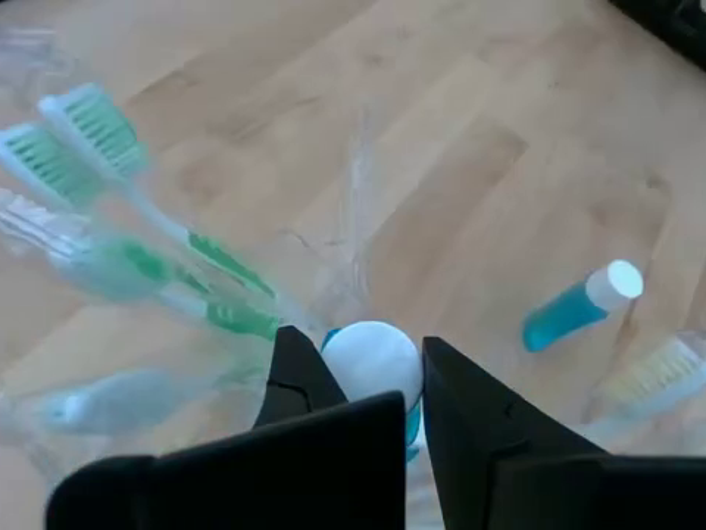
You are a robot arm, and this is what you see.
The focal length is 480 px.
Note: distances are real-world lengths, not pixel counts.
**Question:** Could you work out the distance between the spot at pixel (125, 90) and the spot at pixel (487, 382)?
**Answer:** ~349 millimeters

**Question:** Find which of the spot at pixel (487, 382) and the spot at pixel (569, 68) lies farther from the camera.
**Answer:** My answer is the spot at pixel (569, 68).

**Question:** Depth-wise, the spot at pixel (122, 336) or the spot at pixel (525, 278): which comes first?
**Answer:** It's the spot at pixel (122, 336).

**Question:** In three-dimensional space, how far apart are the spot at pixel (569, 68) and the spot at pixel (122, 336)?
**Answer:** It comes to 472 millimeters.

